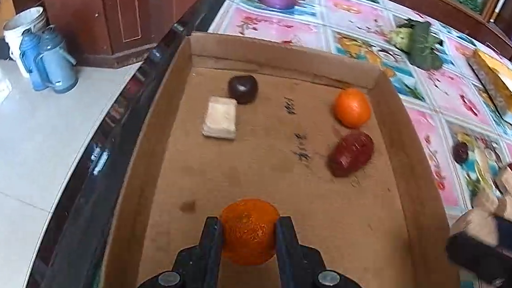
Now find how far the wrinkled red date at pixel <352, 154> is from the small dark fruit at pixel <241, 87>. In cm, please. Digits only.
11

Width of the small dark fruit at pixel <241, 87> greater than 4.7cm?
no

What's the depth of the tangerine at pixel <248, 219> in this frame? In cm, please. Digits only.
12

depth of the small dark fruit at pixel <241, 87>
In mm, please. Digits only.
233

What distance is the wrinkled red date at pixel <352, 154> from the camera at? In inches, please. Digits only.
8

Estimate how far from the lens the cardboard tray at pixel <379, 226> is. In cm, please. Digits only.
19

